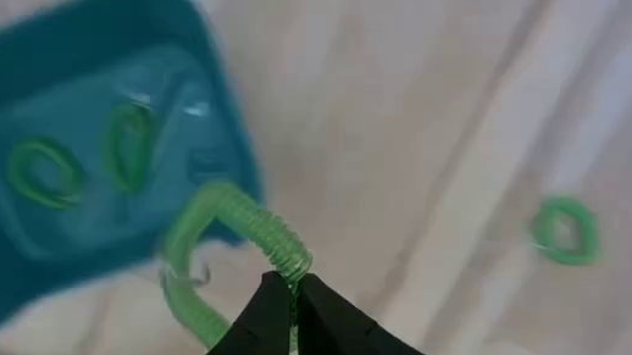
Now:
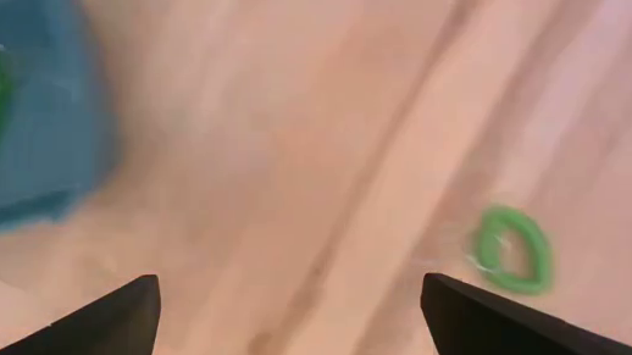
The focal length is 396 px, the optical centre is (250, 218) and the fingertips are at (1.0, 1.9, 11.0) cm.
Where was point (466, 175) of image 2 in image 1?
[523, 177]
